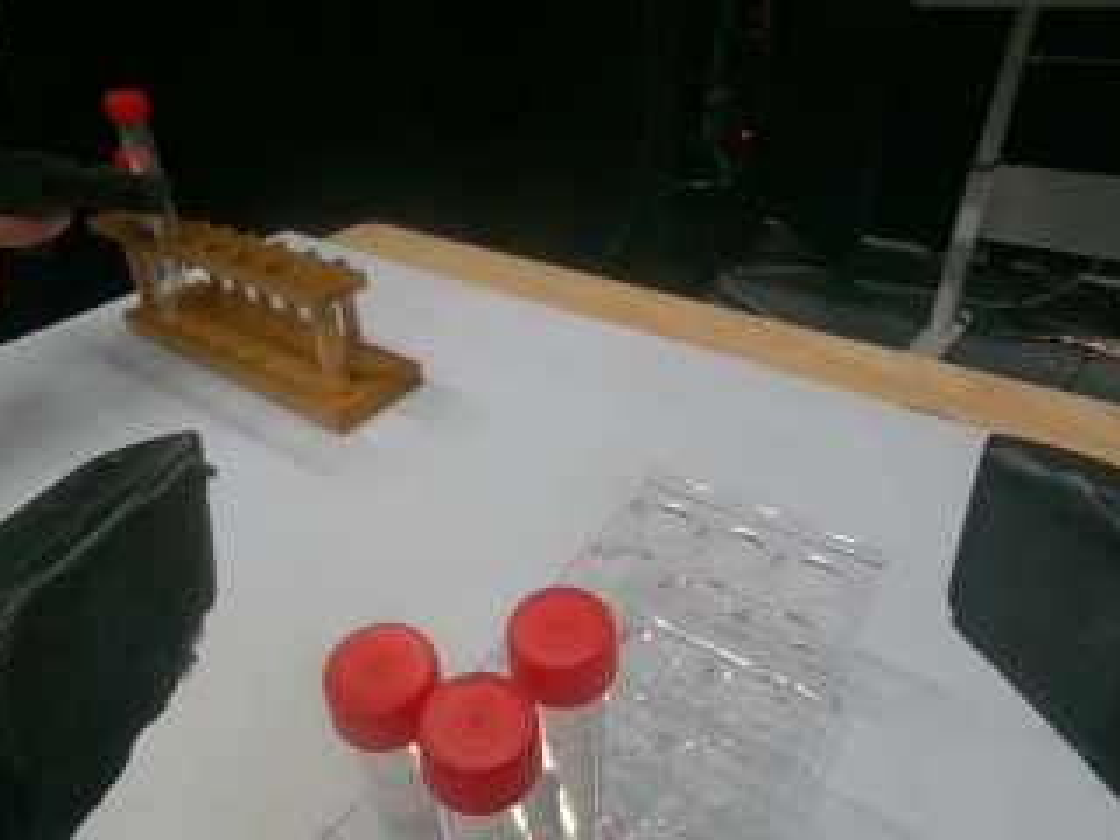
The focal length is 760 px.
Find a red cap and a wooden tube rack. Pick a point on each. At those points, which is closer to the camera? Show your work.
Red cap: at (383, 673), depth ≈ 13.5 cm
Wooden tube rack: at (260, 323), depth ≈ 51.5 cm
Compare the depths: 13.5 < 51.5
Answer: red cap
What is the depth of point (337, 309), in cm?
45.1
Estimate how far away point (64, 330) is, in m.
0.563
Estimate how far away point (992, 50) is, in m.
1.729
